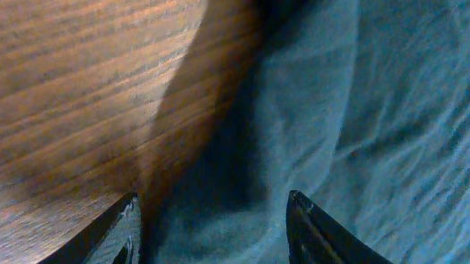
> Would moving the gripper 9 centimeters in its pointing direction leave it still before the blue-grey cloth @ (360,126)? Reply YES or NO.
NO
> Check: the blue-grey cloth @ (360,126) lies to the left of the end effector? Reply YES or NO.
NO
